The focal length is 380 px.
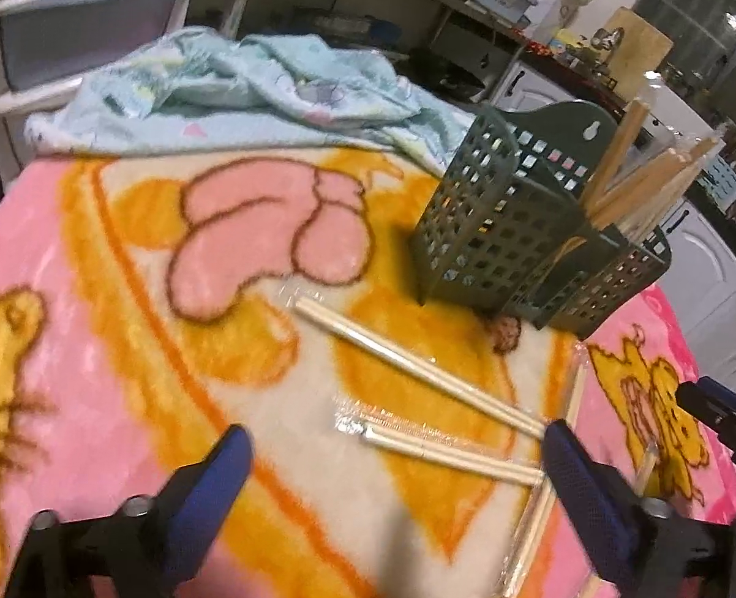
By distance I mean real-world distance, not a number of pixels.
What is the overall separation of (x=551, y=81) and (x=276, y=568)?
1.57 m

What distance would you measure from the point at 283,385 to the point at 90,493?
0.11m

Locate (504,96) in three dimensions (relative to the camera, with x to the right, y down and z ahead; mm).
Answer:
(529, -828, 1293)

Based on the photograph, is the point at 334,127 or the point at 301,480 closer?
the point at 301,480

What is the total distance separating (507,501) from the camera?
0.17 metres

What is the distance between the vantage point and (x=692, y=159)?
0.12 metres

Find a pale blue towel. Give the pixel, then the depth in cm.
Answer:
[245, 87], 30.5 cm

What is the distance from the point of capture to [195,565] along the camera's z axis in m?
0.07

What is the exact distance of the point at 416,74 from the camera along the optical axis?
47.52 inches

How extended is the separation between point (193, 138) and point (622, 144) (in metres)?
0.30

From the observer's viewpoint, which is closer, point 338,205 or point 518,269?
point 518,269

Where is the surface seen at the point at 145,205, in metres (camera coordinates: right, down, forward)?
(-0.147, -0.064, 0.213)

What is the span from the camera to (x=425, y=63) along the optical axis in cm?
118.3

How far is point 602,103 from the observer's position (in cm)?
105.6

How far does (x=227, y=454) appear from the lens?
0.300ft

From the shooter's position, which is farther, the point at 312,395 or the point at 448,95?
the point at 448,95

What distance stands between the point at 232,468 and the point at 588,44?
202.6 centimetres

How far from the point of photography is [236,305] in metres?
0.19
